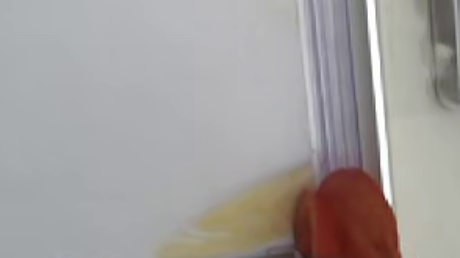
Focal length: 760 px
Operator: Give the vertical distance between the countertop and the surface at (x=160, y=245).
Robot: approx. 0 mm
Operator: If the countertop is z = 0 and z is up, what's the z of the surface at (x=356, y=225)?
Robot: approx. 43 mm
